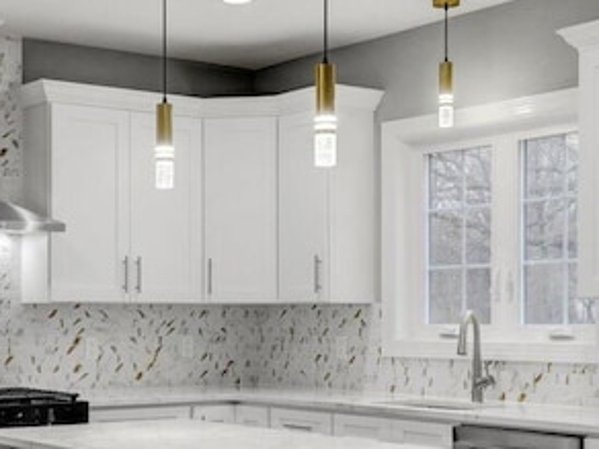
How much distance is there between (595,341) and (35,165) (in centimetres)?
271

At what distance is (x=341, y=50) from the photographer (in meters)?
6.49

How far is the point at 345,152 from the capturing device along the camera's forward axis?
6.14 metres

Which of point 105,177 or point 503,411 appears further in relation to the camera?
point 105,177

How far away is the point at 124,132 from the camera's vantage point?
610 centimetres

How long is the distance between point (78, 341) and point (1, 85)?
1333mm

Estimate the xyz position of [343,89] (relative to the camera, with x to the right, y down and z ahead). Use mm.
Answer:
(206, -645, 6045)

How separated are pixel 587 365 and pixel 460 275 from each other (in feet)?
2.96

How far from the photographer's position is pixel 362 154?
20.4 ft

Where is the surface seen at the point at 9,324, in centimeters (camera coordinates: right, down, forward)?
(-142, 49, 595)

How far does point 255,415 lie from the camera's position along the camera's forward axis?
587cm

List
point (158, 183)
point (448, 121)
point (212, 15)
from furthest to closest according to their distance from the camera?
1. point (212, 15)
2. point (448, 121)
3. point (158, 183)

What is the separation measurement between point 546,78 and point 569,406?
1395mm

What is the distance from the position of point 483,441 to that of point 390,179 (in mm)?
1766

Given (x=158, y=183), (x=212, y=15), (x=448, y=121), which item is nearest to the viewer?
(x=158, y=183)

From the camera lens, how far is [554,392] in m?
5.35

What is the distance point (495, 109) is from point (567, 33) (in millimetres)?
739

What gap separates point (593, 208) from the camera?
4848 mm

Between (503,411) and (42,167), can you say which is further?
(42,167)

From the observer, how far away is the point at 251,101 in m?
6.36

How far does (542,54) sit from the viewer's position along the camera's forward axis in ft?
18.1

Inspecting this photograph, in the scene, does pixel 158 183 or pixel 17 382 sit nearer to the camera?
pixel 158 183

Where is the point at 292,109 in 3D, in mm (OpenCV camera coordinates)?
(-39, -569, 6247)
